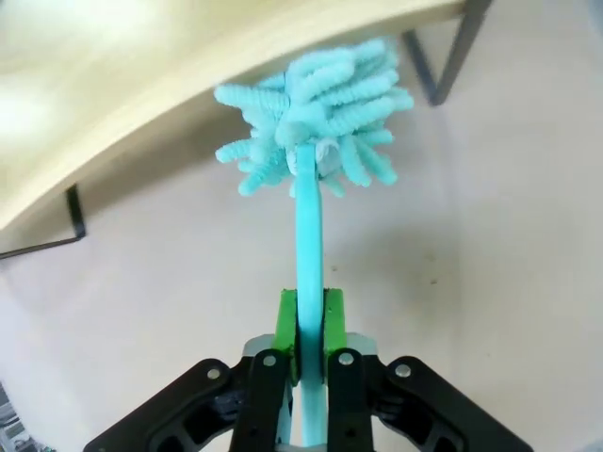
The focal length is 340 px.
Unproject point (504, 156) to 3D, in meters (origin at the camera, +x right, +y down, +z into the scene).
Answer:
(0.155, -0.058, 0.223)

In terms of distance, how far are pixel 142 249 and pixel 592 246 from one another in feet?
1.40

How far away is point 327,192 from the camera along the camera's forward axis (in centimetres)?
26.7

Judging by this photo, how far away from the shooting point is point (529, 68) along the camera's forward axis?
0.666 ft

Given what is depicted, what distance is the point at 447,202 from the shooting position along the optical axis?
242mm

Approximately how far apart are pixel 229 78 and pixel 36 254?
479mm

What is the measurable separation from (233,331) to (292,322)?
0.21m

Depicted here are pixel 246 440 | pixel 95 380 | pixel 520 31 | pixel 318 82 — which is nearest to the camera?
pixel 246 440

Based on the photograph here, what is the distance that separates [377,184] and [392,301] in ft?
0.31

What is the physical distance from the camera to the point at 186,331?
32.9cm

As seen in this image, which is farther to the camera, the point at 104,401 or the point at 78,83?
the point at 104,401

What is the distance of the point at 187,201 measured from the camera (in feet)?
1.00

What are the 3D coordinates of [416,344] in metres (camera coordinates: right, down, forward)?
(0.097, 0.094, 0.265)

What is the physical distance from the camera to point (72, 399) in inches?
17.02

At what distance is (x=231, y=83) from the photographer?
0.11 meters

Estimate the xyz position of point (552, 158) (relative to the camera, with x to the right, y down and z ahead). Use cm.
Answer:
(19.7, -5.8, 21.1)

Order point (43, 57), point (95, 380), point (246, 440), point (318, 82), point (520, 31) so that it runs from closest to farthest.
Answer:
point (246, 440)
point (318, 82)
point (43, 57)
point (520, 31)
point (95, 380)

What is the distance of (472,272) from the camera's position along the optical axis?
244 millimetres

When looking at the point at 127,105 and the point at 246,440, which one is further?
the point at 127,105

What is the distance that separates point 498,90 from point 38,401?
877 mm

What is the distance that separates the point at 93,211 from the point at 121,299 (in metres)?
0.11

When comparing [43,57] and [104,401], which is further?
[104,401]

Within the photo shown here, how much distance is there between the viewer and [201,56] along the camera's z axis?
108 millimetres
